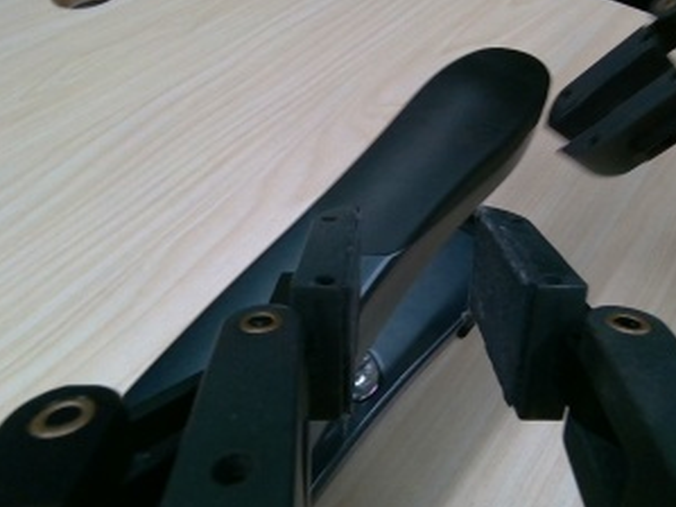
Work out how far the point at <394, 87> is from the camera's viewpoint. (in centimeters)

roughly 30.4 cm

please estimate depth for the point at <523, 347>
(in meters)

roughly 0.078 m

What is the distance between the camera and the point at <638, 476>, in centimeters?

roughly 5.3 cm

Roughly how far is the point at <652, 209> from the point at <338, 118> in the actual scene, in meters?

roughly 0.179 m

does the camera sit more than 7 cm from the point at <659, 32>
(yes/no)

yes

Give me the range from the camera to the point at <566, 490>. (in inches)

roughly 6.6 in

